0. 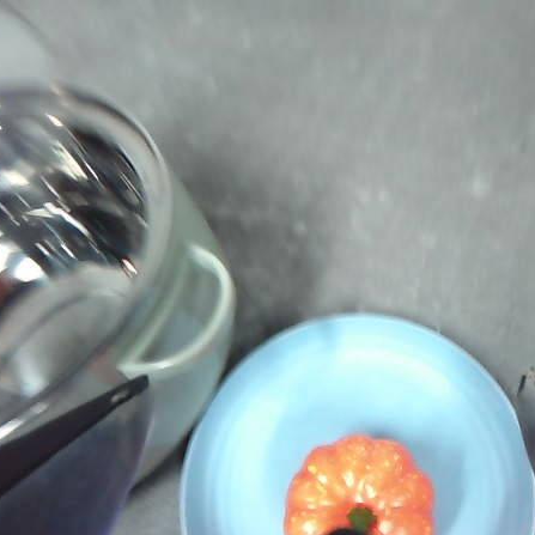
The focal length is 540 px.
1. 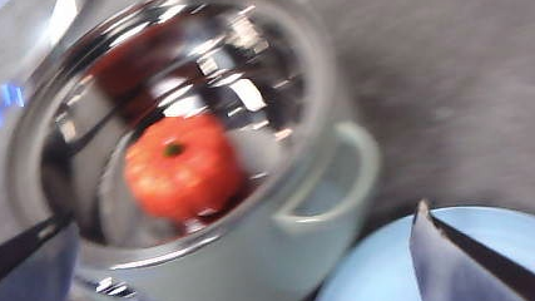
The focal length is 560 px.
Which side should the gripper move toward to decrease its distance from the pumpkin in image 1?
left
